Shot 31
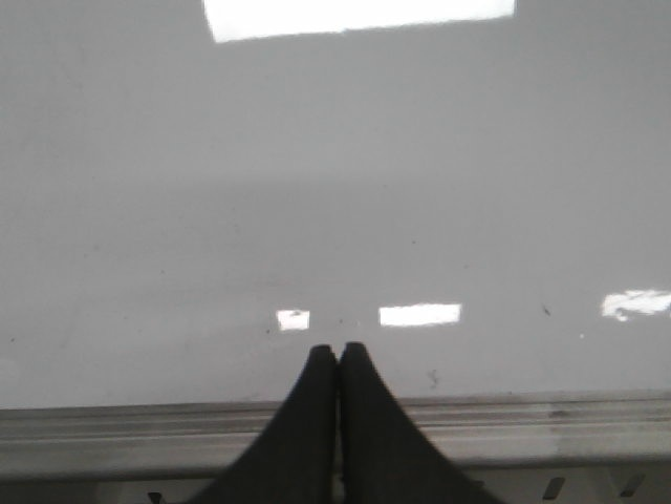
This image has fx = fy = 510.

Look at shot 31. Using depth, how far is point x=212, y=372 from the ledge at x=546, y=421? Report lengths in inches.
Roughly 3.9 inches in a straight line.
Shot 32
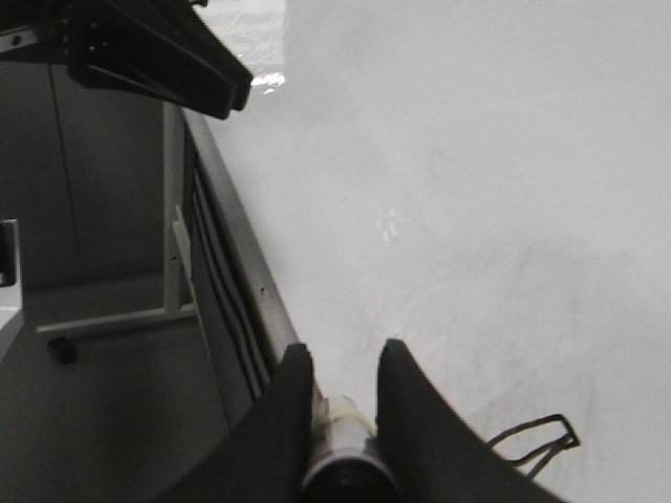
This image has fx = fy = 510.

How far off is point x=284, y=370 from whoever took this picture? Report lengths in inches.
Its depth is about 3.8 inches.
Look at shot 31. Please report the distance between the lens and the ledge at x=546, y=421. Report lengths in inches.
About 5.9 inches from the camera.
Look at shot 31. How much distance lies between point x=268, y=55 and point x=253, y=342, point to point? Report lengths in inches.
The distance is about 3.6 inches.
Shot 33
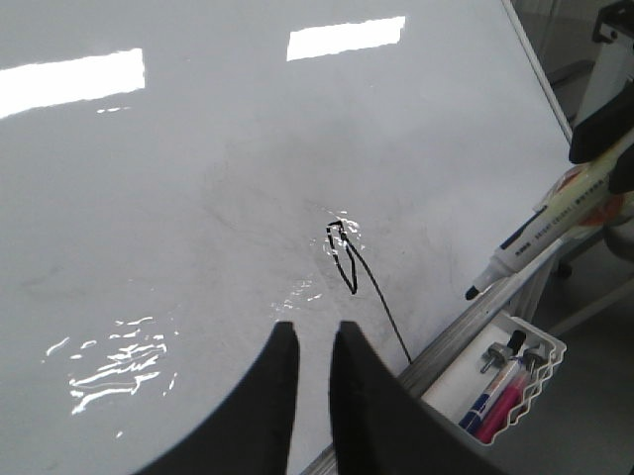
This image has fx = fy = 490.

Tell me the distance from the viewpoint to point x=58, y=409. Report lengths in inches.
Roughly 8.7 inches from the viewpoint.
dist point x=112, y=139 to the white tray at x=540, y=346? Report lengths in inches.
Roughly 22.0 inches in a straight line.
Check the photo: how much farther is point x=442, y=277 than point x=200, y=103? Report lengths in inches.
Around 3.8 inches deeper.
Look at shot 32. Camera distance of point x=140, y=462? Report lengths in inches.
Roughly 41.9 inches from the viewpoint.
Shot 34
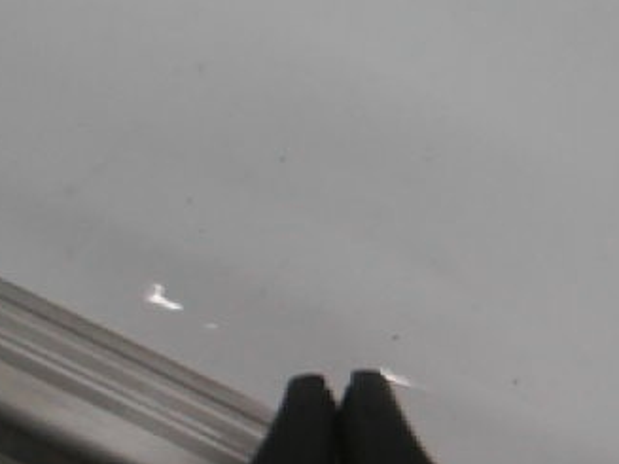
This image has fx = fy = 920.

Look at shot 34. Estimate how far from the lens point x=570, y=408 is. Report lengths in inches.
I'd estimate 6.5 inches.
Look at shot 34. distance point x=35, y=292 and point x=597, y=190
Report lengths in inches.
The distance is about 3.9 inches.
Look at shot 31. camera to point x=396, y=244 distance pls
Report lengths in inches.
Roughly 6.4 inches from the viewpoint.
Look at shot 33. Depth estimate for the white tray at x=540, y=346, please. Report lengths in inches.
Its depth is about 24.2 inches.
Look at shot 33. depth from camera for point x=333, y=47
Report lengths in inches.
It's about 15.8 inches away.
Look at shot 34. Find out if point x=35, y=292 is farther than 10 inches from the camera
no
